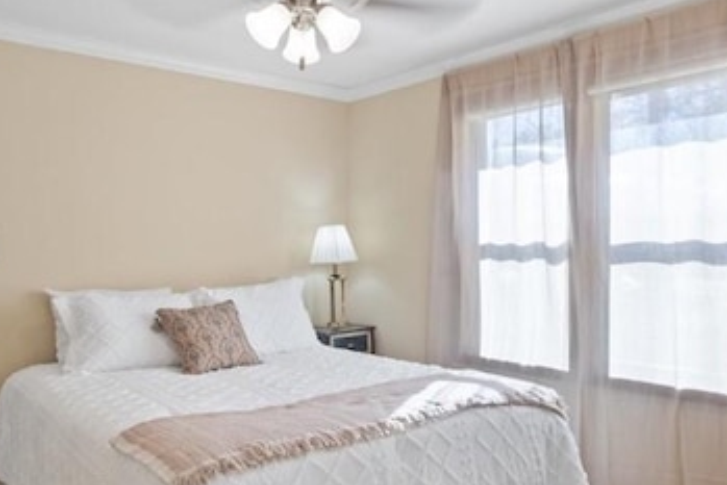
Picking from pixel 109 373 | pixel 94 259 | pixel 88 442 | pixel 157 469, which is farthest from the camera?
pixel 94 259

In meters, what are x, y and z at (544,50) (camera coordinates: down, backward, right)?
(-0.95, -3.52, 0.90)

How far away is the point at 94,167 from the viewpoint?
3.83 metres

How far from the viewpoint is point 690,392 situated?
290 centimetres

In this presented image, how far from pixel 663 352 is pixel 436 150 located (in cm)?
176

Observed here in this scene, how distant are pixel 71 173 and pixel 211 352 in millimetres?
1285

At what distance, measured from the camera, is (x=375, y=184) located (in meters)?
4.64

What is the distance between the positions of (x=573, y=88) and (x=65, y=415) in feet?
8.59

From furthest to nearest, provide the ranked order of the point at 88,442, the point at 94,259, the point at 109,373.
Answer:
the point at 94,259 → the point at 109,373 → the point at 88,442

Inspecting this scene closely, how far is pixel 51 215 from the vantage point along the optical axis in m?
3.69

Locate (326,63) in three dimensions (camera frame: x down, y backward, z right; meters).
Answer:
(-1.04, -4.20, -0.21)

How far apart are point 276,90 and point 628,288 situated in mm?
2527

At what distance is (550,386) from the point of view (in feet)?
11.5

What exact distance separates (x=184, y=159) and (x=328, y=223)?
1.07 metres

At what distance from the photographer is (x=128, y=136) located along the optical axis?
12.9ft

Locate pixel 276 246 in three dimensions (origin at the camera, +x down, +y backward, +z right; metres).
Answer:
(0.03, -4.52, -0.55)

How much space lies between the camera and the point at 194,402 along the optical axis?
2528 millimetres

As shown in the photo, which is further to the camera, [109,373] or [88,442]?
[109,373]

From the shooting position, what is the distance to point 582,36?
335 centimetres

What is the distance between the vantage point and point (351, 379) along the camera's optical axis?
2901 millimetres

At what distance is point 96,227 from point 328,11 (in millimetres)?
2097

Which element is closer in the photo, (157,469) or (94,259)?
(157,469)

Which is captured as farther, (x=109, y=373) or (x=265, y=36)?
(x=109, y=373)
